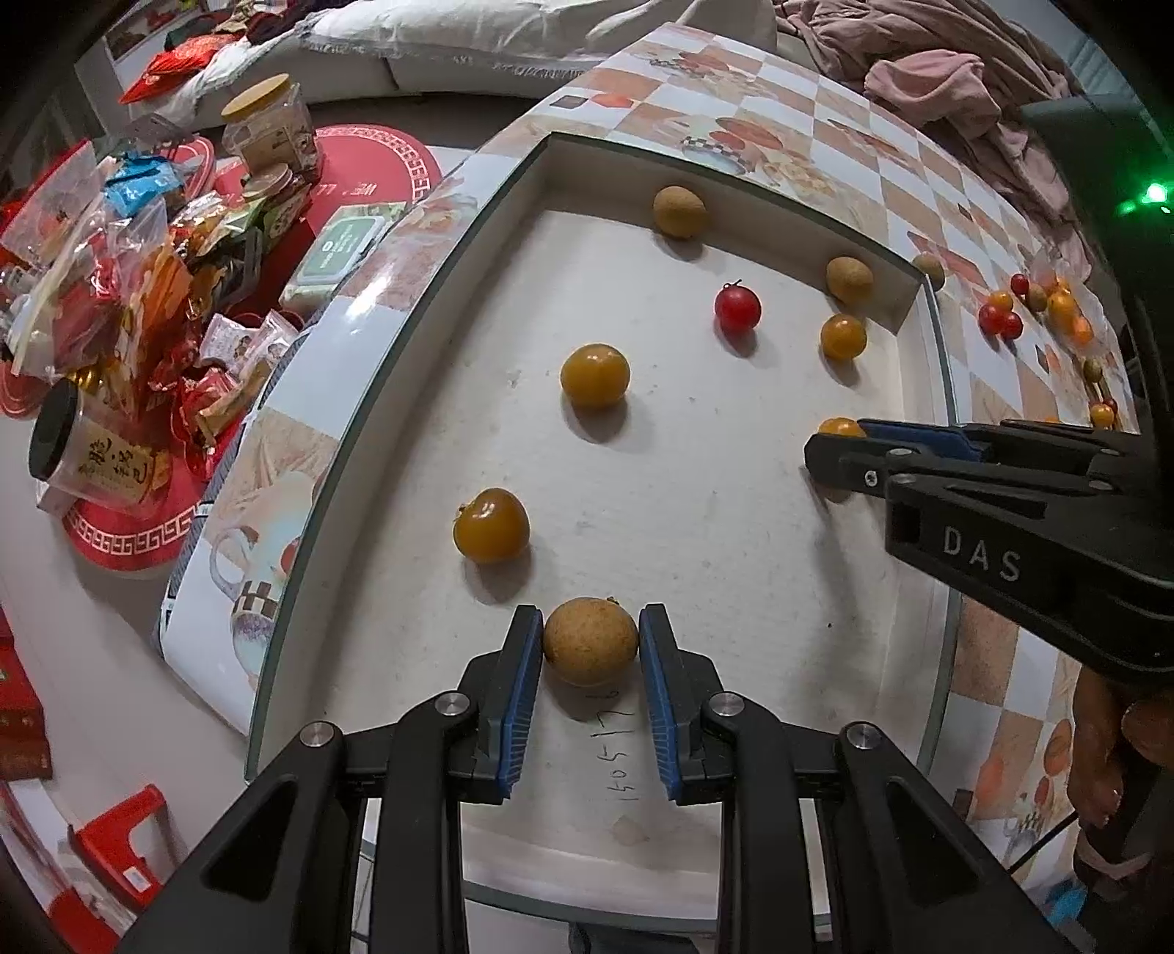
Query: 40 mm wide hole, the round brown fruit at (588, 637) pass or not
Return a boolean.
Result: true
Query: Which one is farther, camera-wise: the red tomato at (735, 306) or the round brown fruit at (588, 637)?
Result: the red tomato
